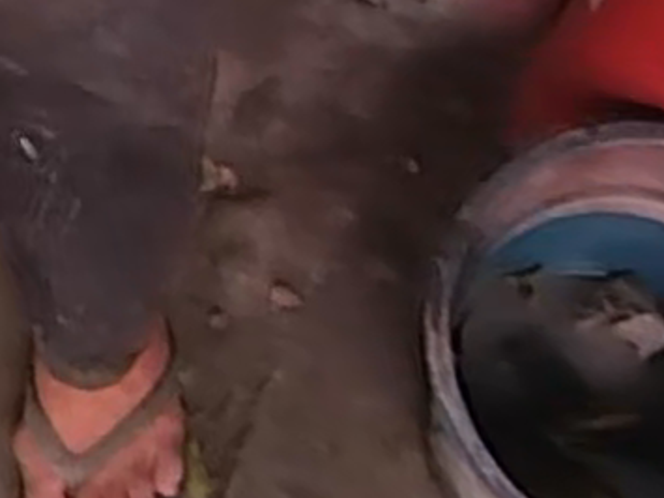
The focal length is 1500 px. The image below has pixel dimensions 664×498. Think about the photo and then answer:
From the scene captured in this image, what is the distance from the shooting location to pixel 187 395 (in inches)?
39.40

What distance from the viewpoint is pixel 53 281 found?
0.860m

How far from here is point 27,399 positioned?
3.232 ft

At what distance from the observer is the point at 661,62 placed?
31.66 inches

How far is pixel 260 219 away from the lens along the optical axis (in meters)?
1.036

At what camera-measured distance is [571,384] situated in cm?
91.1

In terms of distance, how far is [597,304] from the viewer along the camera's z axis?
0.939 metres

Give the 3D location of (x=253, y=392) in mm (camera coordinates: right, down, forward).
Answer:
(-52, 93, 986)

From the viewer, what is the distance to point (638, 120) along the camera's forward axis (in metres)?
0.862

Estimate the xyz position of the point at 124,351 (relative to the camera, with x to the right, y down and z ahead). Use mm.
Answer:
(-132, 64, 947)

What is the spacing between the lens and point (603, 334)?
92.7cm

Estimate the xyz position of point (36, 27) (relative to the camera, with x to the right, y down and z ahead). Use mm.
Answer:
(-128, -96, 638)
